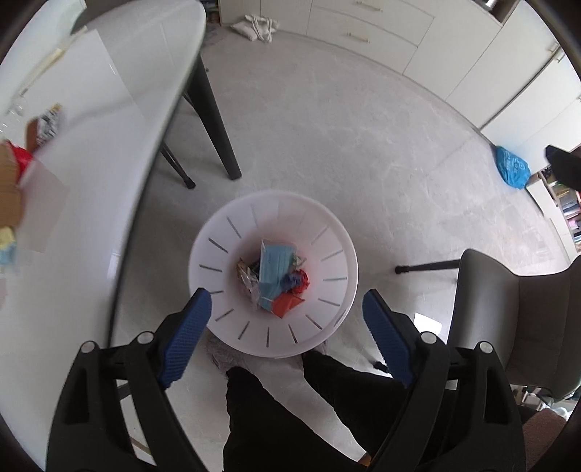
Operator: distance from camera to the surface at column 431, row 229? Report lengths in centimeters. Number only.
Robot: 92.7
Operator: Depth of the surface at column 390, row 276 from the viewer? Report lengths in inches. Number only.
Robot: 33.9
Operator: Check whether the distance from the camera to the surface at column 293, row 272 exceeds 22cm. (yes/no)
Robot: Yes.
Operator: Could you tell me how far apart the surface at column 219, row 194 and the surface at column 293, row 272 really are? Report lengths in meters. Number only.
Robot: 0.550
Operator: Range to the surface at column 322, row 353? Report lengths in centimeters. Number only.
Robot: 72.7
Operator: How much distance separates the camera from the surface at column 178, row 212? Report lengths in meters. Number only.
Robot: 0.862
